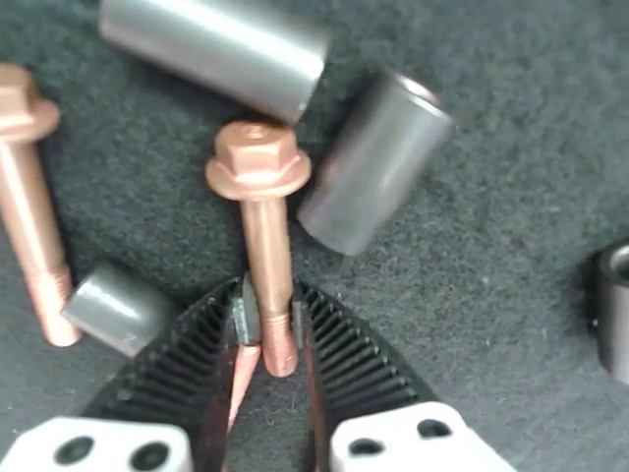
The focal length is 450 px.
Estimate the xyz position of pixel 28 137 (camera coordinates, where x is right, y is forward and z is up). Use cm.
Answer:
(-6.3, 10.2, 2.0)

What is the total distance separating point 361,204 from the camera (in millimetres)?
109

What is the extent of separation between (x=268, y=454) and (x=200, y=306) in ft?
0.408

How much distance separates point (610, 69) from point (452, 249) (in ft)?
0.204

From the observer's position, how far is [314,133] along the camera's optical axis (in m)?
0.122

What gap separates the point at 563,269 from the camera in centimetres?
14.0

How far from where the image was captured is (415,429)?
0.250 feet

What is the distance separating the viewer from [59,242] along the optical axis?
0.418ft

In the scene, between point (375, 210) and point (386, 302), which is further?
point (386, 302)

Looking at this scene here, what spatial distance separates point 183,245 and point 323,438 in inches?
2.93

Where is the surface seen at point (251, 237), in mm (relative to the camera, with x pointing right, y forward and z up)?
(-14, 115, -3)

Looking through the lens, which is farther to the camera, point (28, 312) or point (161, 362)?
point (28, 312)

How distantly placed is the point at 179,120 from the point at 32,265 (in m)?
0.058

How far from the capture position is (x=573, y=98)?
11.1 centimetres

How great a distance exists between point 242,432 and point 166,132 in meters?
0.138

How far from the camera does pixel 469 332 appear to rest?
16.0 cm

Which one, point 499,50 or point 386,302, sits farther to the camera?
point 386,302

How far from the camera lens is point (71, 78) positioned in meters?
0.110

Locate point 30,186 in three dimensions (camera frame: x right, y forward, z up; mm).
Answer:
(-69, 113, 10)

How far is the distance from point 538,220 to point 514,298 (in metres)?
0.031

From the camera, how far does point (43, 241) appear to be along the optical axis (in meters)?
0.122
